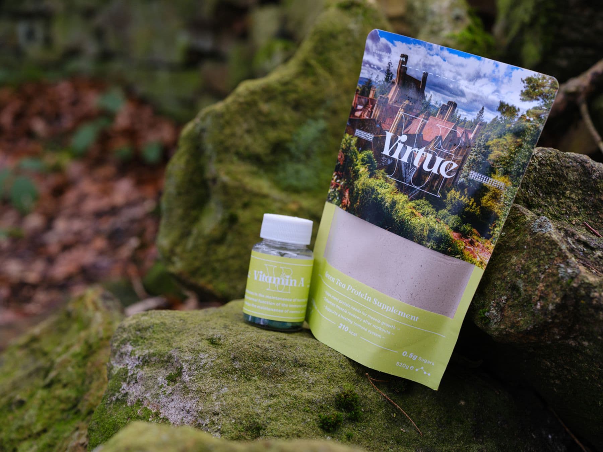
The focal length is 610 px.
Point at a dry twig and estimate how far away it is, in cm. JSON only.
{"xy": [391, 400], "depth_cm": 46.6}
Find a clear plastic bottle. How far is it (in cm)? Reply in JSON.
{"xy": [279, 274], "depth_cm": 49.2}
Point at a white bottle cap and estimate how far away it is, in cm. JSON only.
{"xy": [286, 229], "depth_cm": 50.3}
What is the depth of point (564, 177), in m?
0.470
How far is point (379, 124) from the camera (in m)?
0.479
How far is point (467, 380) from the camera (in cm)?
49.3
